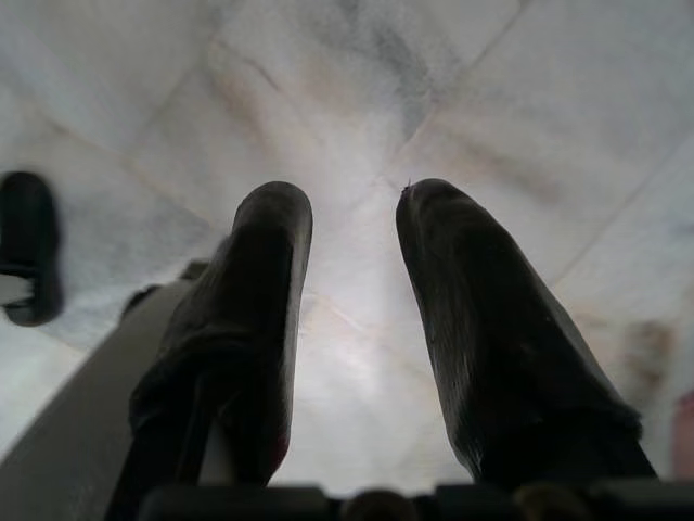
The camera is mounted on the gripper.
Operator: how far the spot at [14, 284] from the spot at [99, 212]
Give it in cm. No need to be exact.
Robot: I get 14 cm.
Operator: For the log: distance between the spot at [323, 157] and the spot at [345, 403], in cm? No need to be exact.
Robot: About 37 cm apart.
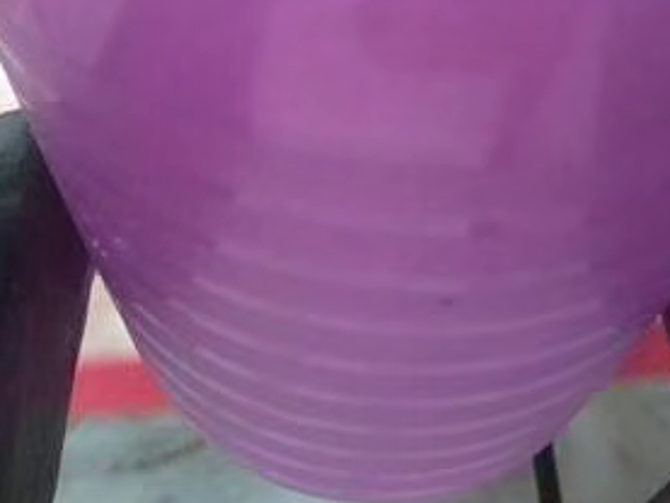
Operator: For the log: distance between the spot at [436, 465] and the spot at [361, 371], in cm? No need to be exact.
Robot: About 2 cm apart.
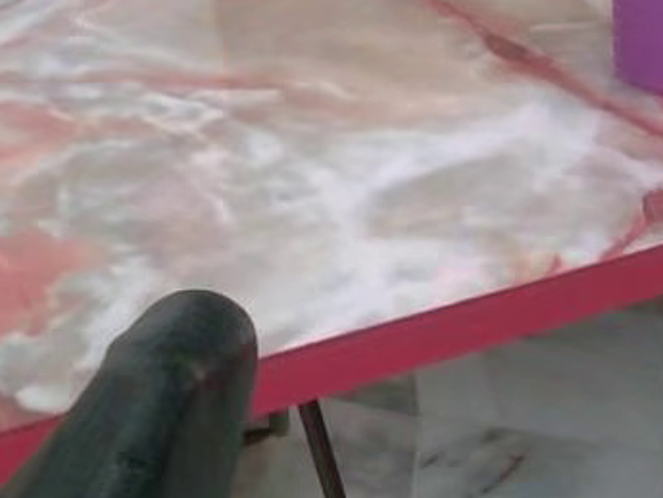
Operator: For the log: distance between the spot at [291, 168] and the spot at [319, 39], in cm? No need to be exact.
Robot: About 13 cm apart.
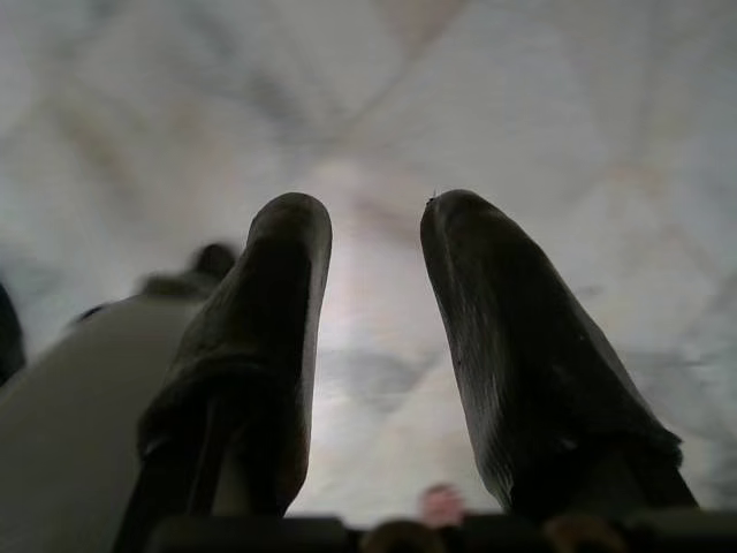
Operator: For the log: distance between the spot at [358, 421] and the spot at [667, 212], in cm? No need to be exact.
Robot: About 65 cm apart.
